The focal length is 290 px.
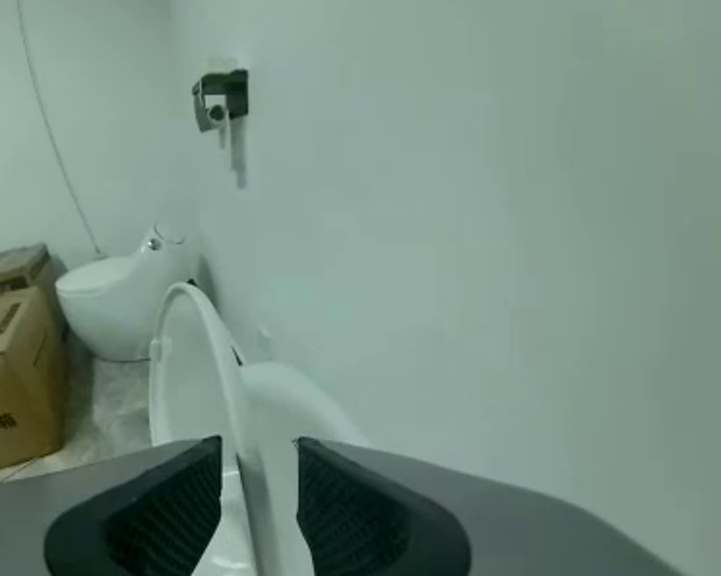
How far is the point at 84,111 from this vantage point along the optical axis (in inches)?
38.37

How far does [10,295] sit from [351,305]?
1386 mm

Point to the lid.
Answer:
(216, 375)

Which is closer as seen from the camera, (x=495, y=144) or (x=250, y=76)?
(x=495, y=144)

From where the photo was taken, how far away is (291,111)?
19.55 inches

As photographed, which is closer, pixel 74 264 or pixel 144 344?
pixel 144 344

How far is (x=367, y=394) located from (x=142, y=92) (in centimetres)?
186.4

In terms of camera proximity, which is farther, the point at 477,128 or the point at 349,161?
the point at 349,161

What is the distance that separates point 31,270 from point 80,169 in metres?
0.68

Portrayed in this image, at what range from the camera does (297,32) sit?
1.373 feet

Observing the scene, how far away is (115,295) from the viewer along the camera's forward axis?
0.90m

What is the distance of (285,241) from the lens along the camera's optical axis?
622mm

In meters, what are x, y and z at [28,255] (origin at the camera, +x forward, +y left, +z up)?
(0.827, 1.590, 0.197)

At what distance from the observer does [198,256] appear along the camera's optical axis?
4.976ft

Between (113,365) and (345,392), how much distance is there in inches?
48.54

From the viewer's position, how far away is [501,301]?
296mm

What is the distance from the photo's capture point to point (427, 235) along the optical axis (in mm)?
350

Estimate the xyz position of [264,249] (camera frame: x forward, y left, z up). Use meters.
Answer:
(0.728, 0.244, 0.104)
